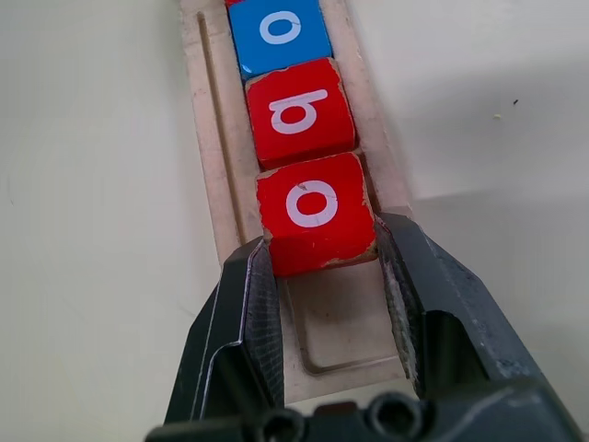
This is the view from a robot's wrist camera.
<question>Estimate the camera's range to point 242,266. In cm, please. A rough figure will do. Leave out the unit.</question>
<answer>8</answer>
<question>Estimate the camera's range to point 325,35. In cm, please. A rough figure will do. Leave out the unit.</question>
<answer>11</answer>
<question>Estimate the camera's range to point 295,97. In cm, please. A rough figure will do. Leave out the unit.</question>
<answer>11</answer>
<question>Estimate the camera's range to point 435,216. In cm, please. A rough figure will do. Leave out the unit.</question>
<answer>11</answer>
<question>Estimate the camera's range to point 278,331. In cm, please. A rough figure will do. Leave out the unit.</question>
<answer>9</answer>
<question>Estimate the camera's range to point 416,338. In cm, please. A rough figure will do. Leave out the unit.</question>
<answer>6</answer>
<question>how far is it point 242,266 to point 307,151
In cm, please. A rough figure will do. Leave out the unit.</question>
<answer>4</answer>
<question>How far back from the lens is point 307,151, in cm? A rough figure will do. Leave out the unit.</question>
<answer>10</answer>
